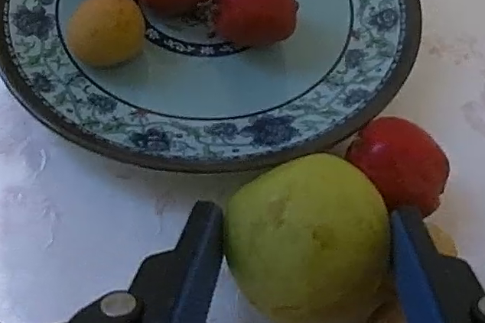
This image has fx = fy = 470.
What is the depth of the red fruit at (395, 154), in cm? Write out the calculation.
Actual size ≈ 3.4 cm
Endpoints: (369, 123), (438, 206)
Size in the image = √((438 − 369)² + (206 − 123)²) = 108 px
Distance from the camera = focal length × actual size / size in the image = 470 × 3.4 / 108 = 14.8 cm
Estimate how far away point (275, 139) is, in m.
0.149
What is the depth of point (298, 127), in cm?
15.4
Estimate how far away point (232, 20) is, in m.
0.159
